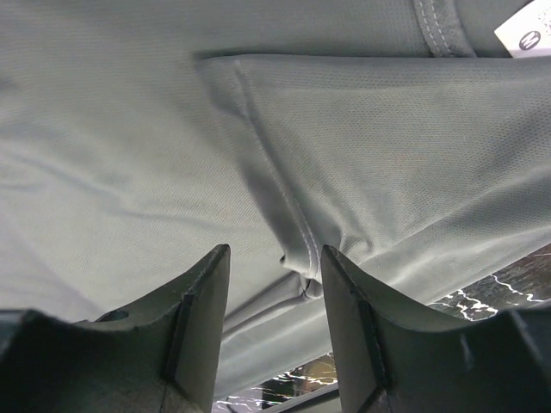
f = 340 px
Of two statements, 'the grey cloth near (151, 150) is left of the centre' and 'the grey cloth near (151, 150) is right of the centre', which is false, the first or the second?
the second
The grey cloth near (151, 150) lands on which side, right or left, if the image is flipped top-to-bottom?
left
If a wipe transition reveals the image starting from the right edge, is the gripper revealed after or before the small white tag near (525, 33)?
after
